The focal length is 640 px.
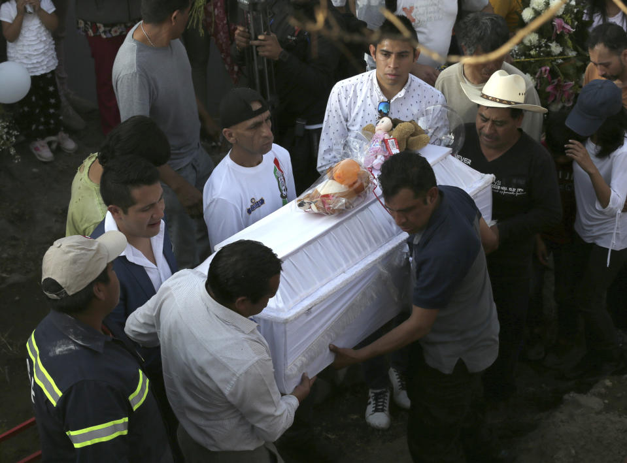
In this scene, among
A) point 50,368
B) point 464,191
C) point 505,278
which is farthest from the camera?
point 505,278

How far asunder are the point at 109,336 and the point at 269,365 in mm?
575

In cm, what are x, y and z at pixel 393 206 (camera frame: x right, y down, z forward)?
(34, -11, 275)

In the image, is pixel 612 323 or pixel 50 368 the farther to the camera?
pixel 612 323

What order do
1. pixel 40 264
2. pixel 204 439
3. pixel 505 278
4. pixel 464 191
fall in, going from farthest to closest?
pixel 40 264, pixel 505 278, pixel 464 191, pixel 204 439

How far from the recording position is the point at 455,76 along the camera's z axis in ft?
14.1

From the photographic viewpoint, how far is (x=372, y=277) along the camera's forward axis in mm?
2963

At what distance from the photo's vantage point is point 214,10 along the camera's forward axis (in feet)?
18.8

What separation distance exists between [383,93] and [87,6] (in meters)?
2.97

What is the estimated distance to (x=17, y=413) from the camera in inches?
166

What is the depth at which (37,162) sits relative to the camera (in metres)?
6.03

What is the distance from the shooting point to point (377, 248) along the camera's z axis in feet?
9.91

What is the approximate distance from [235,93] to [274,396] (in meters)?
1.68

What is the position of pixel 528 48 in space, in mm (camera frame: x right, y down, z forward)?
(1613, -1373, 4836)

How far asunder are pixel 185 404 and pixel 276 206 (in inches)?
52.5

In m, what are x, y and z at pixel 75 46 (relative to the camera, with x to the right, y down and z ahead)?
(-2.45, -1.90, 6.62)

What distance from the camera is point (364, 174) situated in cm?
307

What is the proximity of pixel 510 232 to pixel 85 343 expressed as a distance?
2.37 meters

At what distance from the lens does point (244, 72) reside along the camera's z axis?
5160mm

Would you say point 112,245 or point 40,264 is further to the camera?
point 40,264

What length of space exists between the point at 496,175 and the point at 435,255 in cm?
112

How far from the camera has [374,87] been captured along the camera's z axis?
13.2ft

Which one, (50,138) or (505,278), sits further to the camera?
(50,138)
